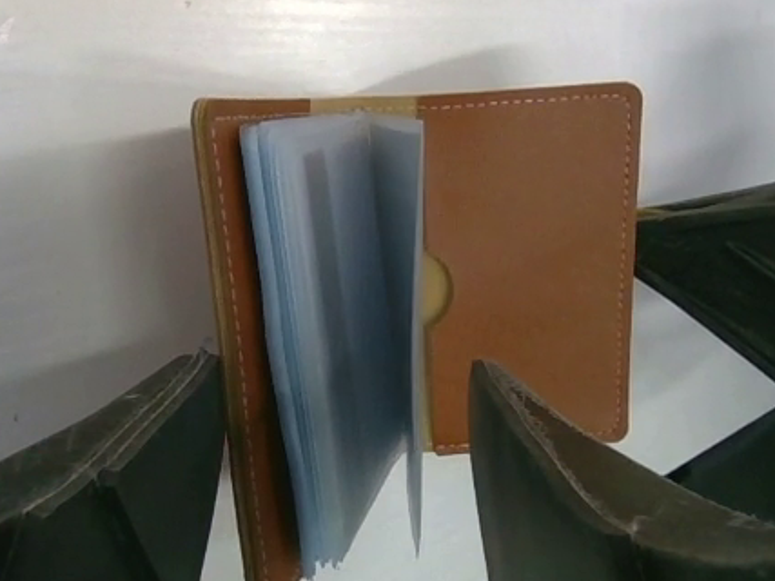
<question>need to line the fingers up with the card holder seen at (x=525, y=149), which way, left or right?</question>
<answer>Compared with the jaws, the card holder seen at (x=525, y=149) is off to the right.</answer>
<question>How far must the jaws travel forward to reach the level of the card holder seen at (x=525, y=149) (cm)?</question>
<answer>To be level with the card holder seen at (x=525, y=149), the gripper must still advance 6.6 centimetres.</answer>
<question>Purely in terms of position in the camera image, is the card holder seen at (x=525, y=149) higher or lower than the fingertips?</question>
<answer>In the camera image, the card holder seen at (x=525, y=149) appears higher than the fingertips.</answer>
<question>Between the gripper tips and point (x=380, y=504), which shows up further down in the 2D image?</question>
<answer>Point (x=380, y=504) is further down in the 2D image.</answer>
